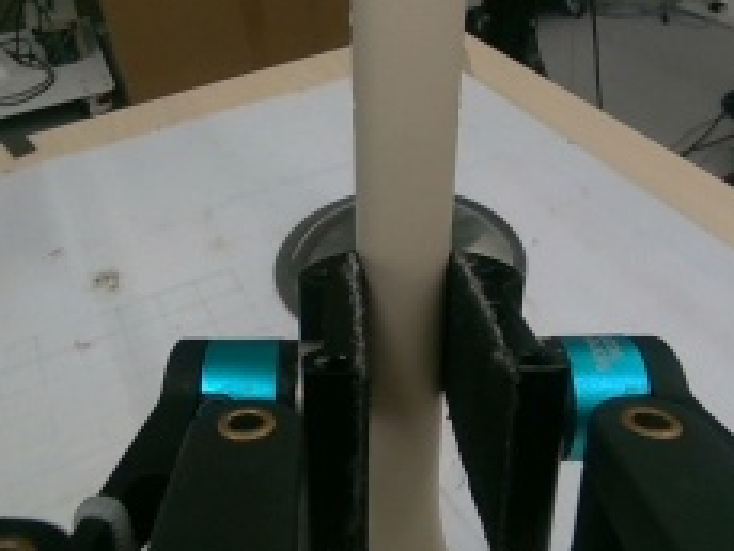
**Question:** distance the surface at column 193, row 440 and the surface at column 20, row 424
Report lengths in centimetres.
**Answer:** ~32.2 cm

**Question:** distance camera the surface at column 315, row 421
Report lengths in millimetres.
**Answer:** ~77 mm

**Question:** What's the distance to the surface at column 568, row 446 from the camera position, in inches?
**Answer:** ~3.1 in

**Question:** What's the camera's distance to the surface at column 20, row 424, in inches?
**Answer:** ~13.4 in

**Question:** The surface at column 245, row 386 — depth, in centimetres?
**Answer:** ~8.1 cm

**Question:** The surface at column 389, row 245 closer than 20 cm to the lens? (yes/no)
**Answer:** Yes

